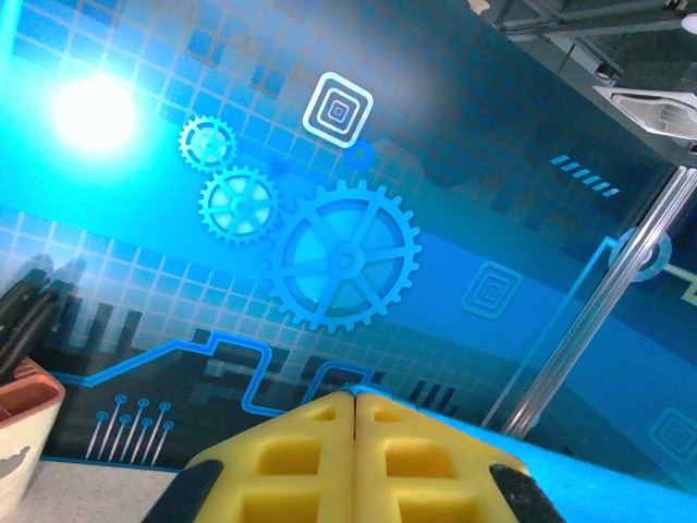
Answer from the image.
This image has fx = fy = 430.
Point column 609, row 331 has a depth from the camera of 36.4 in.
When point column 68, row 208 and point column 422, row 447 are compared by distance to the camera, the closer is point column 422, row 447.
The segment joining point column 68, row 208 and point column 100, row 385 has a length of 11.9 in.
